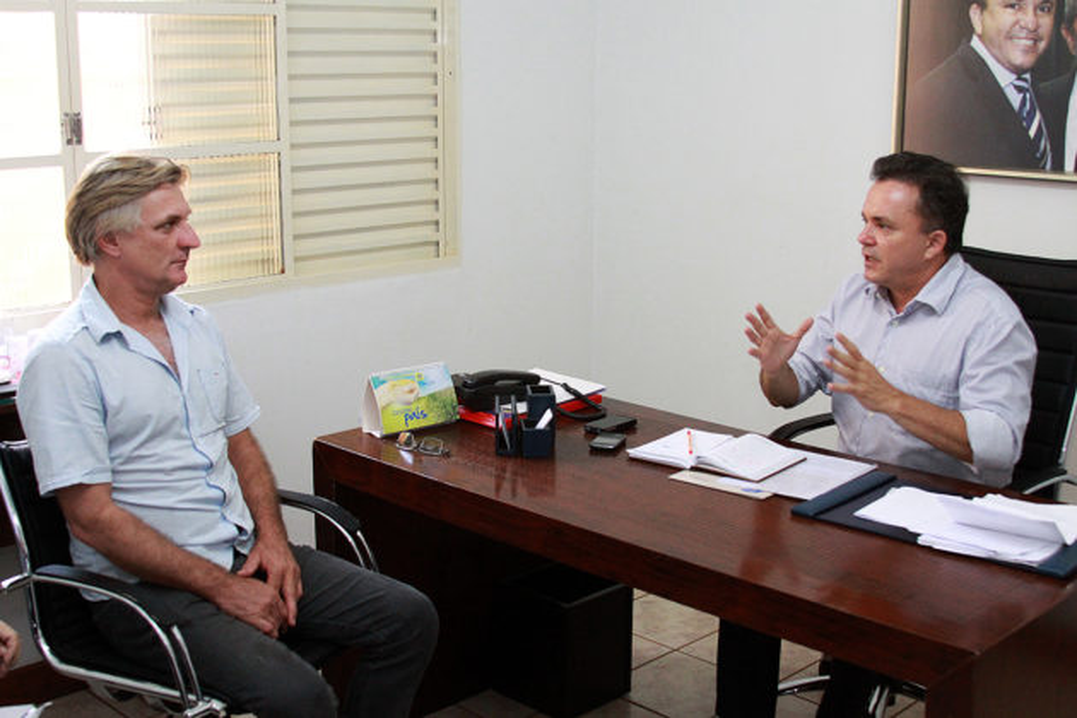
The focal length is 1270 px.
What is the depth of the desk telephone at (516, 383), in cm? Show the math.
Edges: (454, 391), (603, 391)
Real size across the view ≈ 35.5 cm
Apparent size = 603 - 454 = 149 px
Distance = focal length · real size / apparent size = 1270 · 35.5 / 149 = 302.6 cm
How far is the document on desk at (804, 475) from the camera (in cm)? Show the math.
Edges: (748, 484), (875, 467)
Real size across the view ≈ 26.0 cm
Apparent size = √((875 - 748)² + (484 - 467)²) = 128 px
Distance = focal length · real size / apparent size = 1270 · 26.0 / 128 = 258.0 cm
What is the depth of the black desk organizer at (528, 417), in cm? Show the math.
Edges: (531, 385), (531, 459)
Real size across the view ≈ 16.1 cm
Apparent size = 459 - 385 = 74 px
Distance = focal length · real size / apparent size = 1270 · 16.1 / 74 = 276.3 cm
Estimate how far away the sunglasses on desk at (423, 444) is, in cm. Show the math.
Edges: (396, 439), (449, 450)
Real size across the view ≈ 12.3 cm
Apparent size = √((449 - 396)² + (450 - 439)²) = 54 px
Distance = focal length · real size / apparent size = 1270 · 12.3 / 54 = 289.3 cm
